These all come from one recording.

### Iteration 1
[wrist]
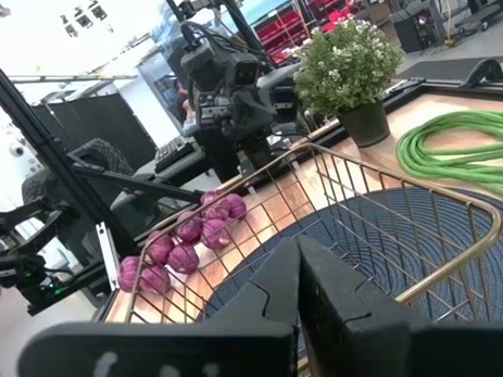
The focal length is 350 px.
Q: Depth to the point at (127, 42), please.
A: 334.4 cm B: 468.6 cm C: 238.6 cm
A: A
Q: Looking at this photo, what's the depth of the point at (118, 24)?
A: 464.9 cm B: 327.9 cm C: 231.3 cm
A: B
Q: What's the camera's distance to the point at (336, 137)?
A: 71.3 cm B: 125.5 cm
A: A

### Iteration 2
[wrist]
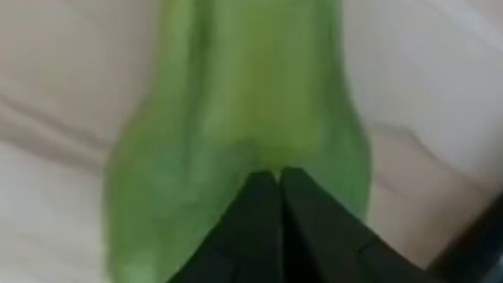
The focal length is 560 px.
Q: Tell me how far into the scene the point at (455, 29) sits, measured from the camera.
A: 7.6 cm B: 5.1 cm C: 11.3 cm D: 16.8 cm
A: D
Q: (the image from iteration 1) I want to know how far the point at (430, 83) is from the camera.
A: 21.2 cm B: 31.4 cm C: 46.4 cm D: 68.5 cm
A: D
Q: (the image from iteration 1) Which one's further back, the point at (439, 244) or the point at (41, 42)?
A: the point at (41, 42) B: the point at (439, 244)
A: A

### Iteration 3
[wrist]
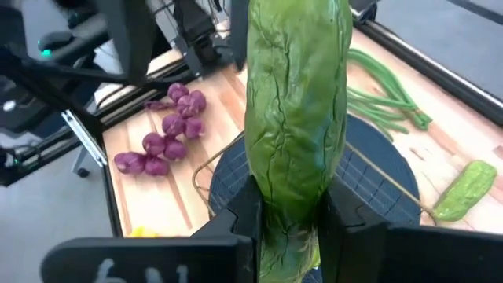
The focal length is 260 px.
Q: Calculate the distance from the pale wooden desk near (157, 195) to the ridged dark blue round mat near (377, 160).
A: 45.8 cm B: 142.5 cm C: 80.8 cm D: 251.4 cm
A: A
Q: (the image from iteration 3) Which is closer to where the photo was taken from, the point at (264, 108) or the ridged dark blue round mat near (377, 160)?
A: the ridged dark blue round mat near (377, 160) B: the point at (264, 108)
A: B

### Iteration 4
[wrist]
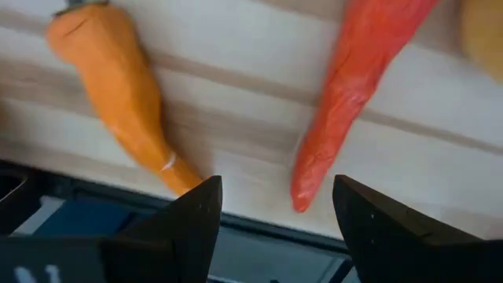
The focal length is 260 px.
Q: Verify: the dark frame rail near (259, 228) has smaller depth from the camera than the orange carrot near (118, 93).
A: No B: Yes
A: A
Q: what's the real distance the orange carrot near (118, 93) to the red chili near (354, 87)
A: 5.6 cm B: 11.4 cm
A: B
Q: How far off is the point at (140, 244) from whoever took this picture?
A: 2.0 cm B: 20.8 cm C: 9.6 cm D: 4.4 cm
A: D
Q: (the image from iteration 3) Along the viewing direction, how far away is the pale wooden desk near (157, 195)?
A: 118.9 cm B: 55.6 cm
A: B

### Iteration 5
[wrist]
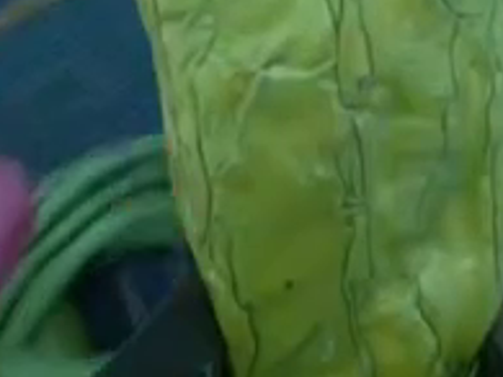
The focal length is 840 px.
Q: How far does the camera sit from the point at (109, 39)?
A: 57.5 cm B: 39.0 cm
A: B
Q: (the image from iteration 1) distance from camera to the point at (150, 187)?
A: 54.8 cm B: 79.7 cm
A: B
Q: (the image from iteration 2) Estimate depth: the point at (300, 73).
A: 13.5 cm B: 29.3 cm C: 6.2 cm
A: A
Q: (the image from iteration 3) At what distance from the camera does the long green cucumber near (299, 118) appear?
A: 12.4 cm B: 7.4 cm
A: B
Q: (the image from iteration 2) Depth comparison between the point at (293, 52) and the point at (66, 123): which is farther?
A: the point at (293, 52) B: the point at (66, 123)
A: B
